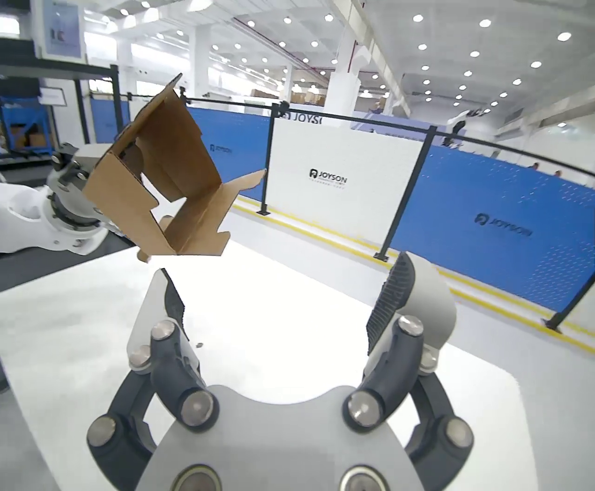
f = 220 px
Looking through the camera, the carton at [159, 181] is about 24.1 cm away.
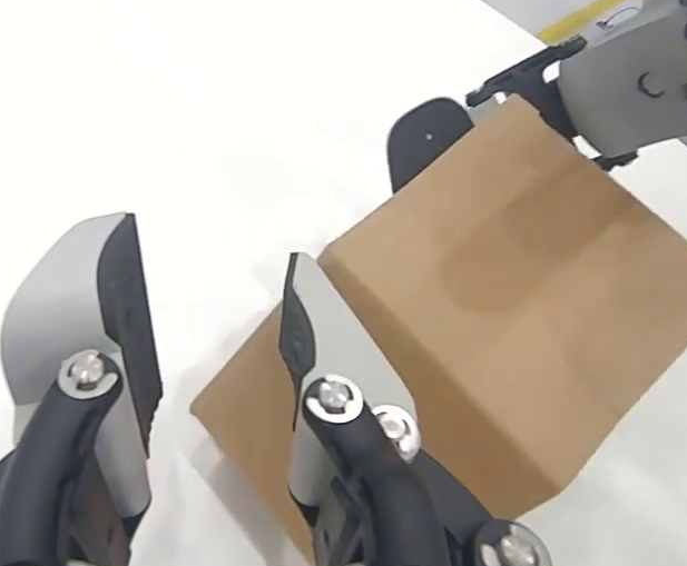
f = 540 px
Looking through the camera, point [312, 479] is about 8.8 cm away.
